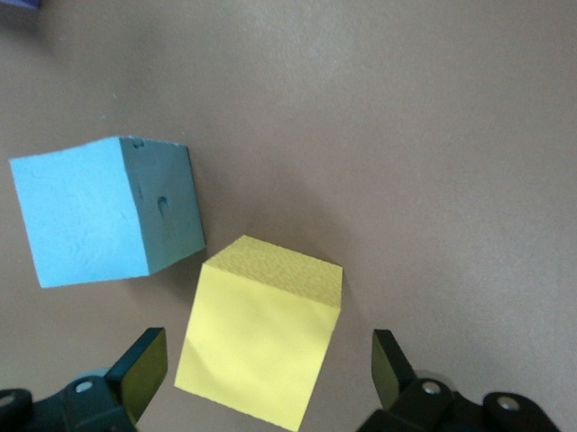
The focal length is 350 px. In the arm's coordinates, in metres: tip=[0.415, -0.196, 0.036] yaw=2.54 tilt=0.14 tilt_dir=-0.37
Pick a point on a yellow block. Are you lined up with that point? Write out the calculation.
Yellow block: at (261, 346)
Spot straight below the gripper: (269, 351)
Error right in the picture ≈ 0.002 m
Error up in the picture ≈ 0.012 m
Picture right, in the arm's axes = (cos(yaw), sin(yaw)) = (cos(2.54), sin(2.54)) = (-0.824, 0.566)
Picture up, in the arm's axes = (-sin(yaw), cos(yaw)) = (-0.566, -0.824)
Move = error right × picture right + error up × picture up = 0.002 × (-0.824, 0.566) + 0.012 × (-0.566, -0.824) = (-0.008, -0.009) m
Goal = tip + move = (0.415, -0.196) + (-0.008, -0.009) = (0.407, -0.205) m
Distance to move = √((-0.008)² + (-0.009)²) = 0.012 m
Lined up (within 0.02 m)? 0.012 < 0.02, so yes
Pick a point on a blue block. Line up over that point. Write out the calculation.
Blue block: at (104, 211)
Spot straight below the gripper: (269, 351)
Error right in the picture ≈ -0.067 m
Error up in the picture ≈ 0.068 m
Picture right, in the arm's axes = (cos(yaw), sin(yaw)) = (cos(2.54), sin(2.54)) = (-0.824, 0.566)
Picture up, in the arm's axes = (-sin(yaw), cos(yaw)) = (-0.566, -0.824)
Move = error right × picture right + error up × picture up = -0.067 × (-0.824, 0.566) + 0.068 × (-0.566, -0.824) = (0.017, -0.094) m
Goal = tip + move = (0.415, -0.196) + (0.017, -0.094) = (0.432, -0.290) m
Distance to move = √(0.017² + (-0.094)²) = 0.096 m
Lined up before moving (within 0.02 m)? 0.096 ≥ 0.02, so no
